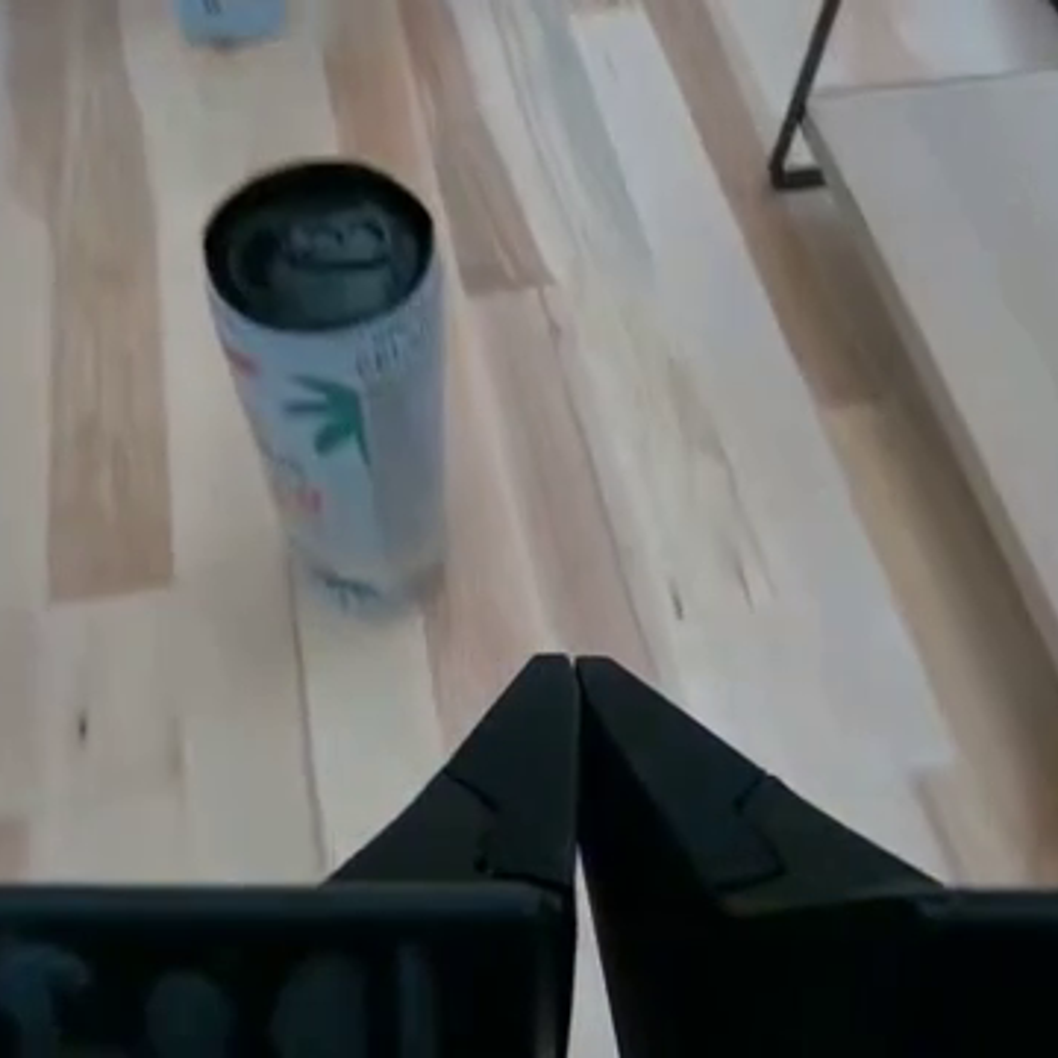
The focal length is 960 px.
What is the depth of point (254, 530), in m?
0.364
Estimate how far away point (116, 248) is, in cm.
42.6
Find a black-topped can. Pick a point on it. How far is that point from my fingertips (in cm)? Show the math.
Where the fingertips would meet: at (576, 695), depth: about 10.9 cm
Black-topped can: at (318, 233), depth: about 22.6 cm
Ahead = object depth - fingertip depth = 22.6 - 10.9 = 11.7 cm
Right of the fingertips: about -5.0 cm
Down from the fingertips: about -9.0 cm
Total distance = sqrt(ahead^2 + right^2 + down^2) = sqrt(11.7^2 + (-5.0)^2 + (-9.0)^2) = 15.6 cm
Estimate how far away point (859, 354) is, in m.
0.407
